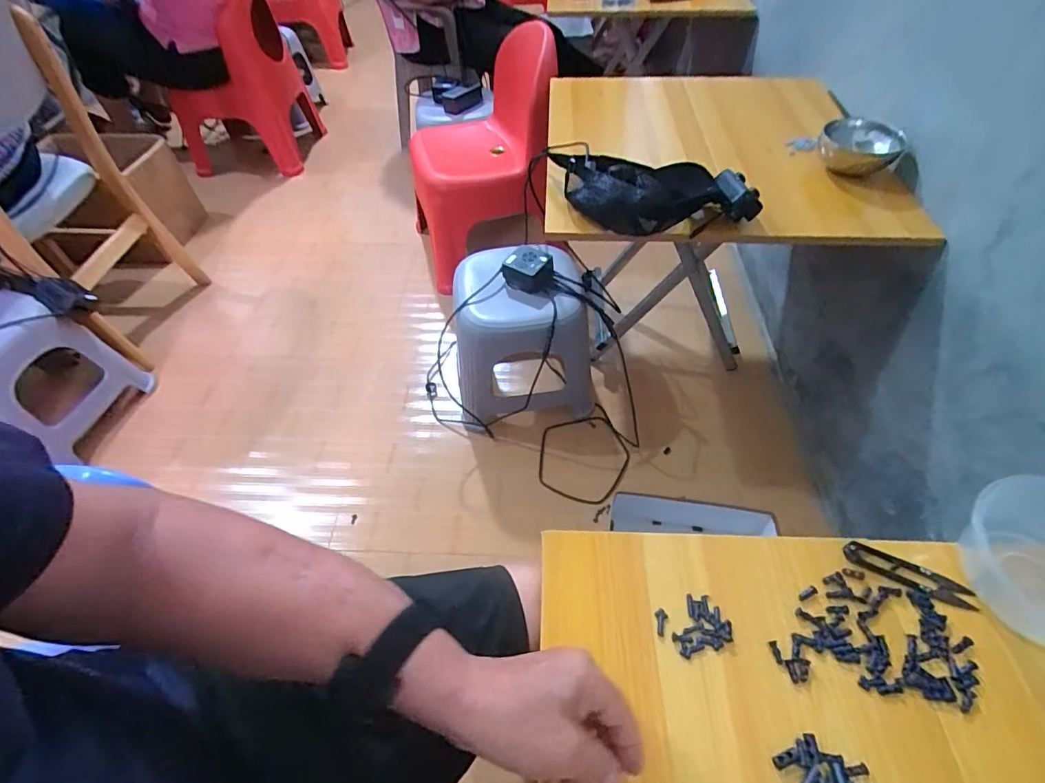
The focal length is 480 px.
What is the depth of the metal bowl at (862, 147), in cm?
79.7
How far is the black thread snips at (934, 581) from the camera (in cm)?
41.8
